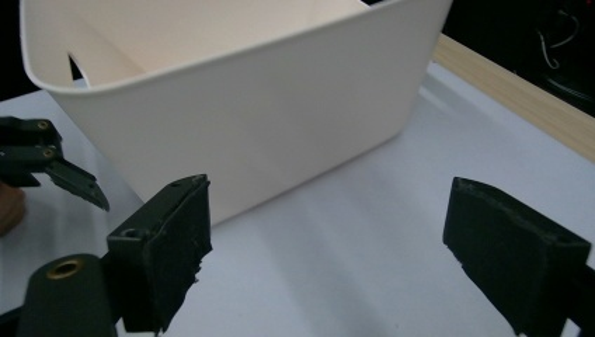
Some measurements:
- Is the camera closer to the spot at pixel x=271, y=25 than to the spot at pixel x=359, y=153? (yes/no)
= no
- I need to know which is nearer the camera, the spot at pixel x=507, y=30 or the spot at pixel x=256, y=172.
= spot at pixel x=256, y=172
- Is the camera more than 0.49 meters away from the spot at pixel x=517, y=54? (yes/no)
= yes
- Is the spot at pixel x=511, y=80 set back farther from the camera than the spot at pixel x=555, y=125? (yes/no)
= yes
- how far the spot at pixel x=359, y=153 from the spot at pixel x=511, y=80
Use metres. Number only.
= 0.249
- Compute the norm of the vector from the spot at pixel x=517, y=54 to the spot at pixel x=256, y=172. Use metres. Number only.
= 1.361
- Q: distance between the spot at pixel x=507, y=30 and the spot at pixel x=271, y=25 in metres? Number only.
= 1.197
